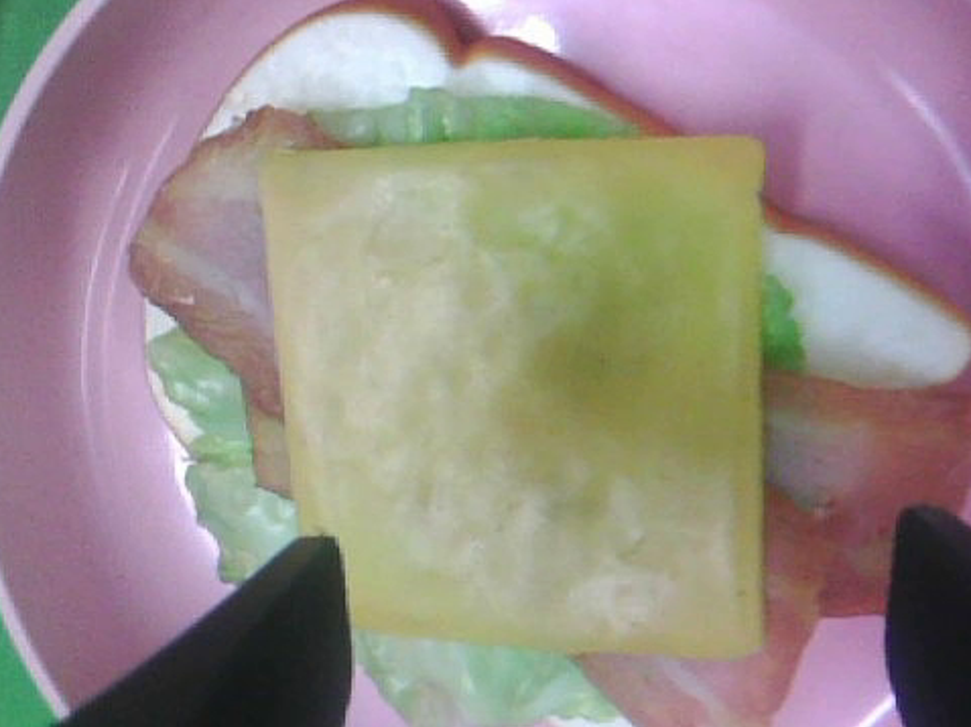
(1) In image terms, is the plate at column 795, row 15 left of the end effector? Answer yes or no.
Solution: no
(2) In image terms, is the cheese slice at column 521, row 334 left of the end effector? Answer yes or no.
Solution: yes
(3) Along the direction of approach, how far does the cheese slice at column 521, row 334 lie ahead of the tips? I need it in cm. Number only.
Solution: 5.4
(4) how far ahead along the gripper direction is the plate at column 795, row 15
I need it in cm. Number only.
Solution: 8.0
